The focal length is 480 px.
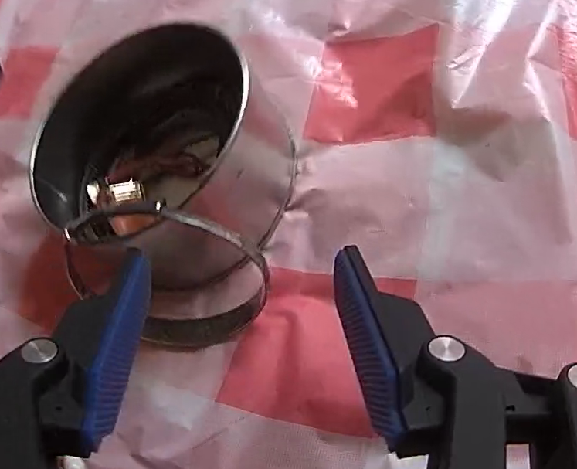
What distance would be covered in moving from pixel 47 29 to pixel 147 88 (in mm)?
131

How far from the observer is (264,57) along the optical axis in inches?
8.29

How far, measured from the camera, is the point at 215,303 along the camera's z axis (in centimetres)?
17.1

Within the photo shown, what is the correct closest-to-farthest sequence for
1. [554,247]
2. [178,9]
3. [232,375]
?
[554,247]
[232,375]
[178,9]

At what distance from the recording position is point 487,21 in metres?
0.172

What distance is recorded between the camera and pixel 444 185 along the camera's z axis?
0.513ft

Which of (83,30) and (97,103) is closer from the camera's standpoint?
(97,103)

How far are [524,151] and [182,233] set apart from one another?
11.6 centimetres

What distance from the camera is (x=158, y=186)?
198mm

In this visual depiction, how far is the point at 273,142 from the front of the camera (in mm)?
162

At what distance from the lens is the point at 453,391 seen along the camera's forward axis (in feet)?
0.247

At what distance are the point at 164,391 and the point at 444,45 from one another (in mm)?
169

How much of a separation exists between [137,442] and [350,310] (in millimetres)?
99

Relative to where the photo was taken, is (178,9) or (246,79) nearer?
(246,79)

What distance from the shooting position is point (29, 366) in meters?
0.074

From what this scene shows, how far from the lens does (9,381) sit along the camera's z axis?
7.0cm

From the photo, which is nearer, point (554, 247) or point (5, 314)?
point (554, 247)

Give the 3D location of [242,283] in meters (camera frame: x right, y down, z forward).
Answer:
(-0.016, 0.018, 0.172)

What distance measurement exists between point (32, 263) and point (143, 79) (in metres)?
0.102

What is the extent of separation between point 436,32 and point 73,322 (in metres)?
0.171

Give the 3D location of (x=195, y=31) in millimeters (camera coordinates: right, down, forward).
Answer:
(-37, -80, 173)

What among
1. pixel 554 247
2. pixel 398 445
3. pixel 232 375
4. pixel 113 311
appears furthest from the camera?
pixel 232 375

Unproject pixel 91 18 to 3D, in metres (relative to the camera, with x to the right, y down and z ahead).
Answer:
(-0.122, -0.132, 0.255)
